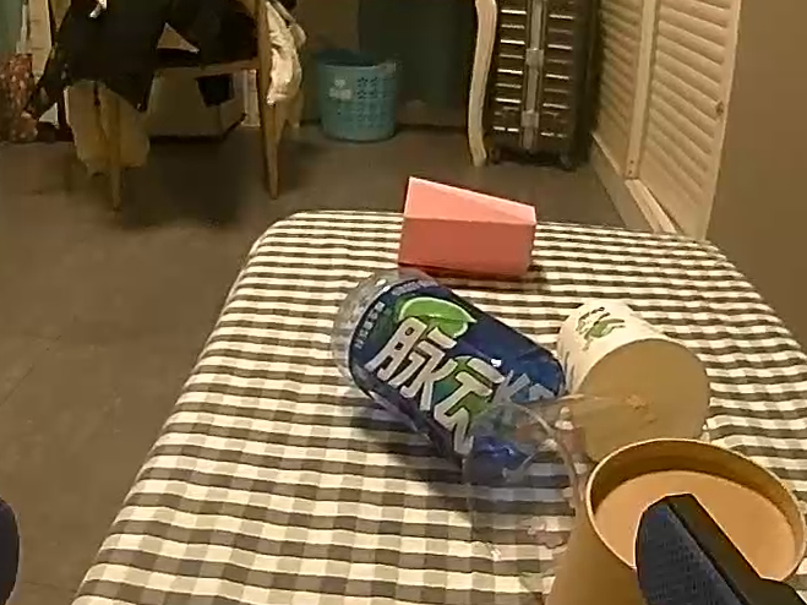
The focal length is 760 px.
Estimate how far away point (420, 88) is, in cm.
269.7
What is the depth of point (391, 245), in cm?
58.6
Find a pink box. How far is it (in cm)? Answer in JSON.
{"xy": [465, 233], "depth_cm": 51.9}
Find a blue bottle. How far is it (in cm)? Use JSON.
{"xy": [446, 365], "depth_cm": 32.9}
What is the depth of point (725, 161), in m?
1.21
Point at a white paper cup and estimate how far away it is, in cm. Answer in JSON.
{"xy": [643, 387], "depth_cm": 32.5}
